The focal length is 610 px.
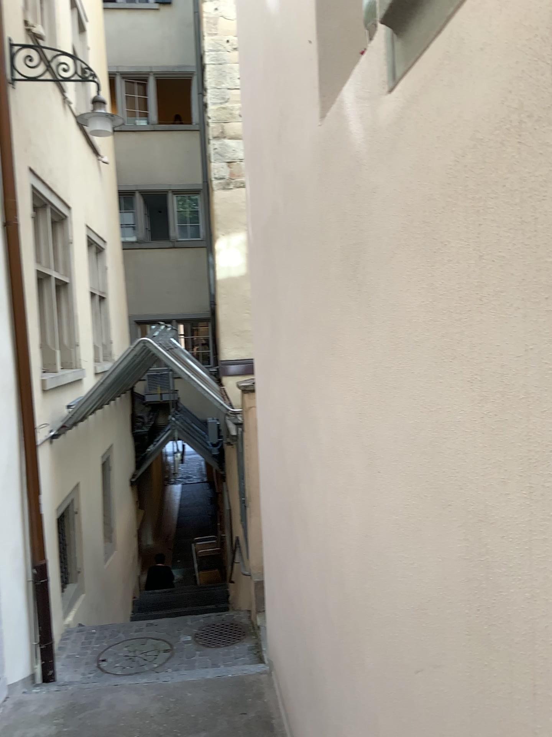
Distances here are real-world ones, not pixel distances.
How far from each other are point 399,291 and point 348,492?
28.6 inches

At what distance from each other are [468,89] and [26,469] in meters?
4.28

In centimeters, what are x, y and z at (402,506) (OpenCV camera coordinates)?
(26, 29, 128)

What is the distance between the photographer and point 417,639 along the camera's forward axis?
1227mm

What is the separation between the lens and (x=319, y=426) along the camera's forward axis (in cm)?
208

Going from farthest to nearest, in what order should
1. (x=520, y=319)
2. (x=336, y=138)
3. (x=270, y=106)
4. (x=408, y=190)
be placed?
(x=270, y=106) > (x=336, y=138) > (x=408, y=190) > (x=520, y=319)

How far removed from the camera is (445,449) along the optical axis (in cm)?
104

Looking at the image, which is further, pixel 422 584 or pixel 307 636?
pixel 307 636

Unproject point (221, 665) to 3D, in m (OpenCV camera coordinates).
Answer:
(-0.40, 2.16, 4.45)

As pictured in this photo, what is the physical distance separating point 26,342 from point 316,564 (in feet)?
10.5

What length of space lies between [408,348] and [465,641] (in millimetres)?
522

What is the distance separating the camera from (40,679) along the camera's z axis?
4227 millimetres

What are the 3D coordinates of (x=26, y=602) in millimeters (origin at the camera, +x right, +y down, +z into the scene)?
(-1736, 1624, 4242)

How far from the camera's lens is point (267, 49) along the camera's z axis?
2803 millimetres

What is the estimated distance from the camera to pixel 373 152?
1.33m

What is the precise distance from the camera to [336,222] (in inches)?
66.7

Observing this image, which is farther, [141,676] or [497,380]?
[141,676]

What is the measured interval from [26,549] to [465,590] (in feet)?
13.2

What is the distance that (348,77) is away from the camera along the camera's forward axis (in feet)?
5.59

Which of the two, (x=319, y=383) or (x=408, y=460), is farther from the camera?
(x=319, y=383)

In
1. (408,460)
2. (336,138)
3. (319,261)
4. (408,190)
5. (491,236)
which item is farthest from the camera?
(319,261)

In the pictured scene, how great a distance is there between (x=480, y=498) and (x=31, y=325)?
4.46 m

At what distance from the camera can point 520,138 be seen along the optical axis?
2.46ft
